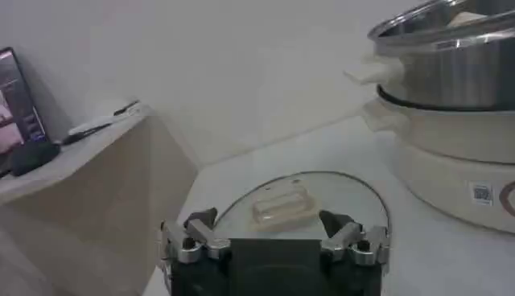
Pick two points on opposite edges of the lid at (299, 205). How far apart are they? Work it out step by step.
True size ≈ 27.3 cm
Edges: (230, 205), (385, 205)
Size in the image = 385 - 230 = 155 px
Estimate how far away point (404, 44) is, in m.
0.25
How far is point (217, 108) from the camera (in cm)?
68.6
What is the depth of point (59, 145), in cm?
55.2
